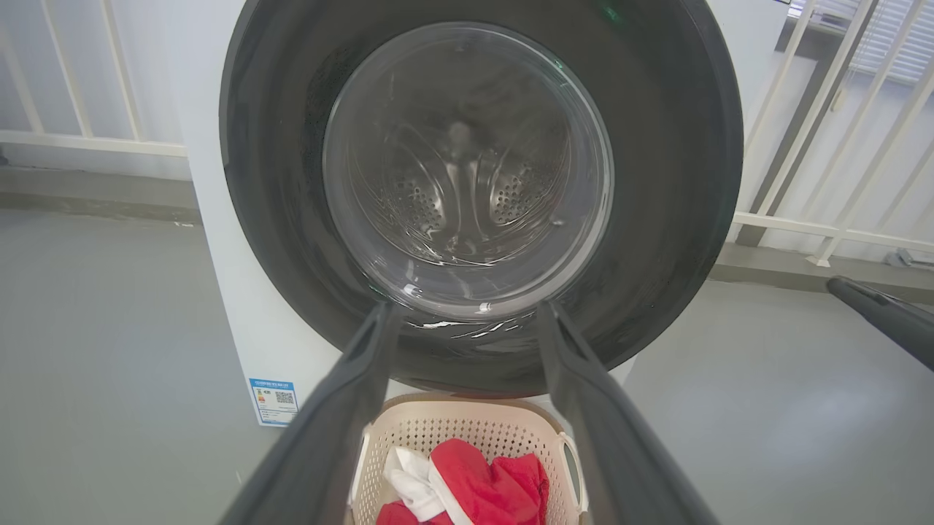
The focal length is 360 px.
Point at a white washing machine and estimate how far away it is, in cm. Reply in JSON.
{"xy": [336, 238], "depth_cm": 42.2}
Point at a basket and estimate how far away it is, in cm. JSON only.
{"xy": [511, 429], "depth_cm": 55.0}
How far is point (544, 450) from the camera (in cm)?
52.3
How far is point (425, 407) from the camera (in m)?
0.54
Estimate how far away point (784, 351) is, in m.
0.96
